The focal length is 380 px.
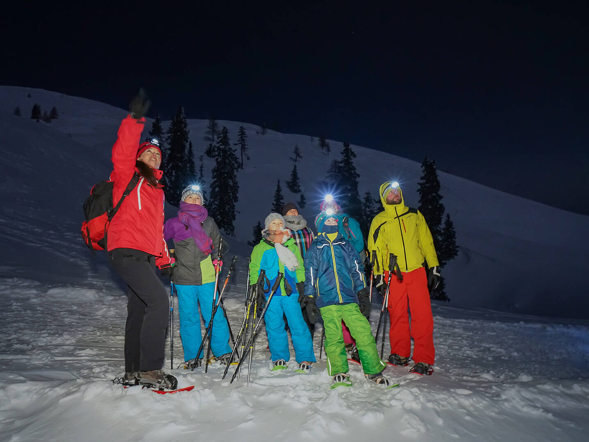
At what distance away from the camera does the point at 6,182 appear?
20587 mm

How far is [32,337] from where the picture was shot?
20.1ft

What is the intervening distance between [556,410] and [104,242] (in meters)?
4.57

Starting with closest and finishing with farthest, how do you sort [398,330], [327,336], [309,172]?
[327,336], [398,330], [309,172]

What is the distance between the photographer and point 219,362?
17.0 feet

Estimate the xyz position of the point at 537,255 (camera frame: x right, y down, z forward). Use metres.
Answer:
(31.12, 4.43, 49.52)

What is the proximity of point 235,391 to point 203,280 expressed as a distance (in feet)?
6.37

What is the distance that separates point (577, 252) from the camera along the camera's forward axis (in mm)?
51822

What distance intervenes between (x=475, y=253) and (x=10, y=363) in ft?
167

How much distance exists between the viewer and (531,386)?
13.5 ft

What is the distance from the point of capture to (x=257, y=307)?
5.08 metres

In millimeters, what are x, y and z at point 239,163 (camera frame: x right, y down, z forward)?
(-10852, -11371, 75582)

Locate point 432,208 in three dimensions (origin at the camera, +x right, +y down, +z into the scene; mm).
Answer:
(11901, -1071, 33140)

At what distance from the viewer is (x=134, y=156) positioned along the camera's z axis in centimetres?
355

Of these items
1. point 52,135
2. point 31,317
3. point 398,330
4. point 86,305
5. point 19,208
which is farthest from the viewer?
point 52,135

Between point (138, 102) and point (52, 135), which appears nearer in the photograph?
point (138, 102)

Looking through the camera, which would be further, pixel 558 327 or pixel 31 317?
pixel 558 327

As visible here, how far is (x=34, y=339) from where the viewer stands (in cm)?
604

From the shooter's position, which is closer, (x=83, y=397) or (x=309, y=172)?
(x=83, y=397)

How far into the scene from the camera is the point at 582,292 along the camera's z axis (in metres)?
38.6

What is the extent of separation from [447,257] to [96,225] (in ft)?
113

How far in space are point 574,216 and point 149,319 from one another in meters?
86.9

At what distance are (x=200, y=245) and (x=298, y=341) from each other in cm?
185
